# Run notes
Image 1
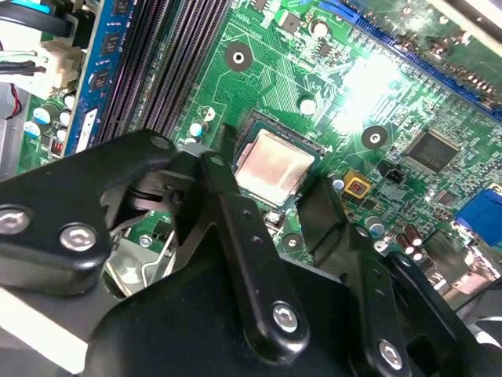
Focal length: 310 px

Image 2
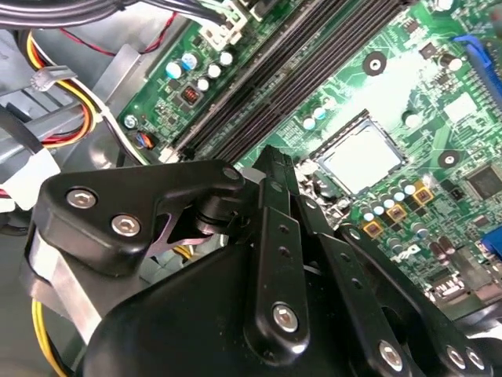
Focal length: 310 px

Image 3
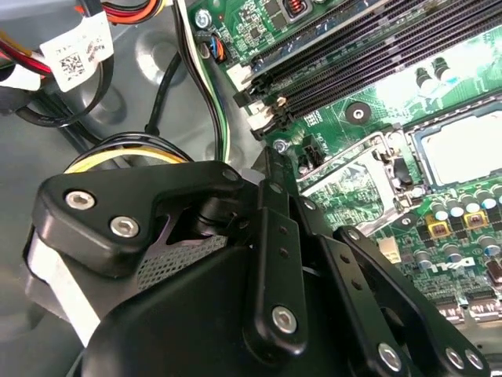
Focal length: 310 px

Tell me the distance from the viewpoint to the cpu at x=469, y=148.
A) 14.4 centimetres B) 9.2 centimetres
A

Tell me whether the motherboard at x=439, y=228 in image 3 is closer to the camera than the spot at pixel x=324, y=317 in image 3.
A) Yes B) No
B

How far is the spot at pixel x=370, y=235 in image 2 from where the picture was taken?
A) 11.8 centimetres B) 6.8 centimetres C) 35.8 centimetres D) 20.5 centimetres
D

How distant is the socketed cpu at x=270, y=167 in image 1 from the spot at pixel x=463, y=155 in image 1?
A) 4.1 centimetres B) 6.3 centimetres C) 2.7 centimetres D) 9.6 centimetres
D

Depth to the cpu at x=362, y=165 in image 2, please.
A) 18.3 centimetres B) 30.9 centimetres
A

